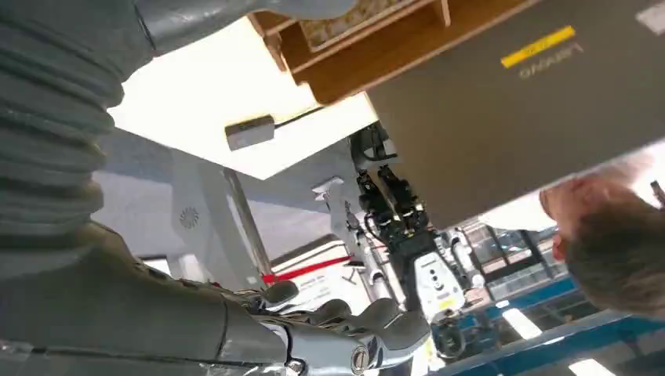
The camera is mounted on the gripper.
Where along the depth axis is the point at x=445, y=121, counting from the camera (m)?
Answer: The z-distance from the camera to the point at x=445, y=121 is 0.36 meters.
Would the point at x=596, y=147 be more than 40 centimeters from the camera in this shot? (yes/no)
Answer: no
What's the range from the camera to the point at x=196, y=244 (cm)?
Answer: From the lens, the point at x=196, y=244 is about 149 centimeters away.
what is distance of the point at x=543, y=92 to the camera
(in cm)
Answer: Looking through the camera, the point at x=543, y=92 is about 33 centimeters away.
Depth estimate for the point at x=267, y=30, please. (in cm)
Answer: Seen from the camera, the point at x=267, y=30 lies at a depth of 18 centimeters.
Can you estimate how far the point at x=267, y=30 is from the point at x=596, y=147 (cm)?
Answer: The distance from the point at x=596, y=147 to the point at x=267, y=30 is 29 centimeters.
